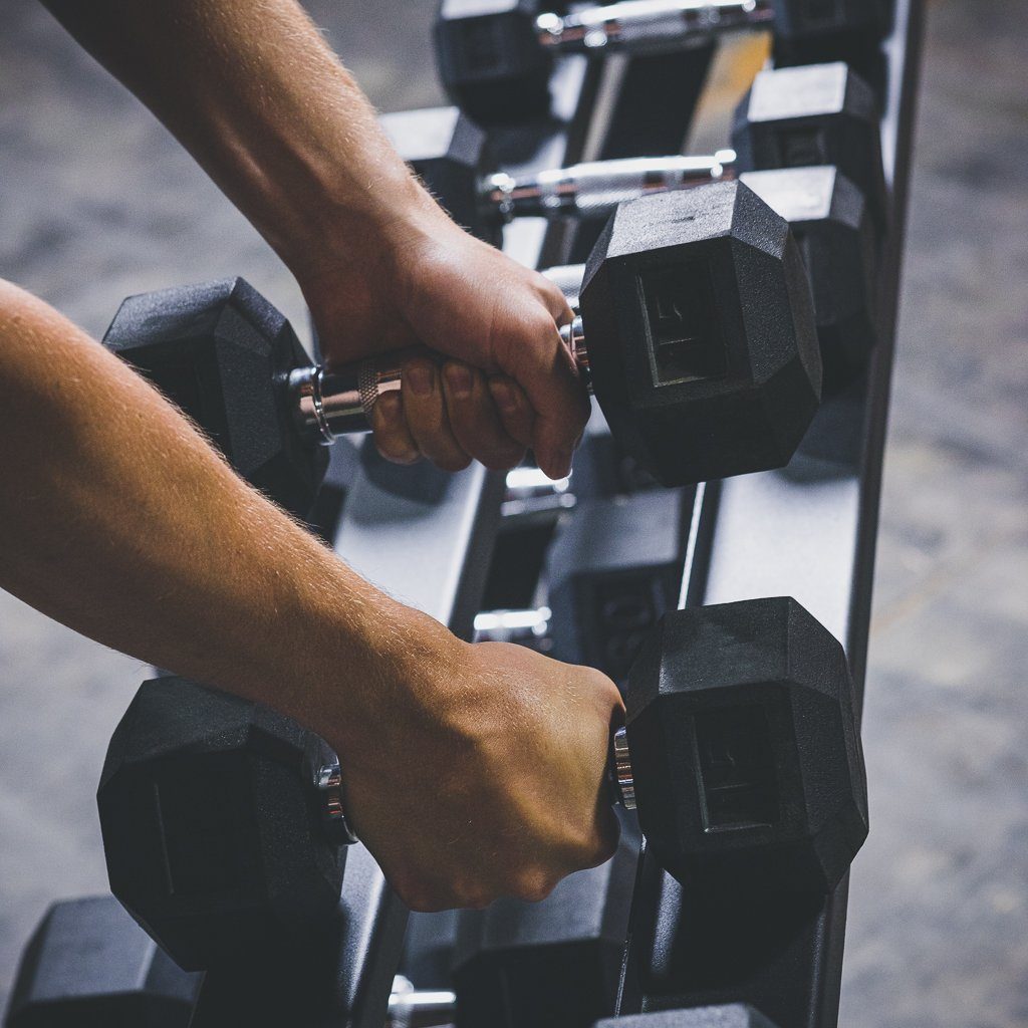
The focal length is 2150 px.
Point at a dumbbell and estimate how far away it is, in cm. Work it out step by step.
Location: (674, 763)
Endpoints: (108, 840), (858, 737)
Size in pixels = sqrt((858 - 108)^2 + (840 - 737)^2) = 757 px
Real size: about 30.1 cm
Depth = focal length * real size / size in pixels = 2150 * 30.1 / 757 = 85.5 cm
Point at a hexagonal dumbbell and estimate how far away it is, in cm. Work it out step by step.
Location: (633, 341)
Endpoints: (109, 346), (813, 326)
Size in pixels = sqrt((813 - 109)^2 + (346 - 326)^2) = 704 px
Real size: about 30.0 cm
Depth = focal length * real size / size in pixels = 2150 * 30.0 / 704 = 91.6 cm
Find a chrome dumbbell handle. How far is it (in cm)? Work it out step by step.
Location: (367, 383)
Endpoints: (291, 409), (583, 336)
Size in pixels = sqrt((583 - 291)^2 + (409 - 336)^2) = 301 px
Real size: about 13.7 cm
Depth = focal length * real size / size in pixels = 2150 * 13.7 / 301 = 97.9 cm
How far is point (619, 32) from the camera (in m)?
1.281
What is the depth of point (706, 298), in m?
0.895
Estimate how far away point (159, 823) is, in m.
0.859
